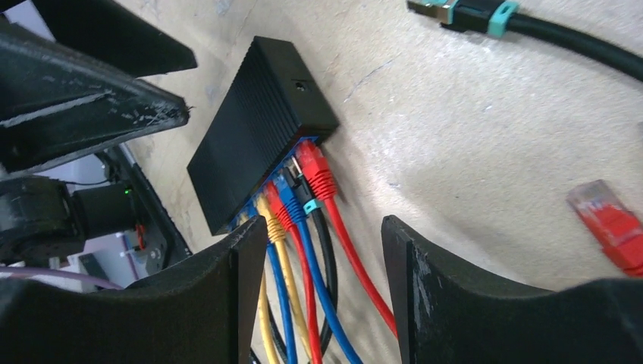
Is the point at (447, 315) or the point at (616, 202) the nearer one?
the point at (447, 315)
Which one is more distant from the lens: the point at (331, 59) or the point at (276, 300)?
the point at (276, 300)
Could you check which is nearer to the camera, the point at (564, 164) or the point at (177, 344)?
the point at (177, 344)
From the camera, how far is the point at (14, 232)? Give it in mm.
317 mm
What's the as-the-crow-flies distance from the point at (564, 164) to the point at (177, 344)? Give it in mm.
139 mm
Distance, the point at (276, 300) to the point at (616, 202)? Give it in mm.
228 mm
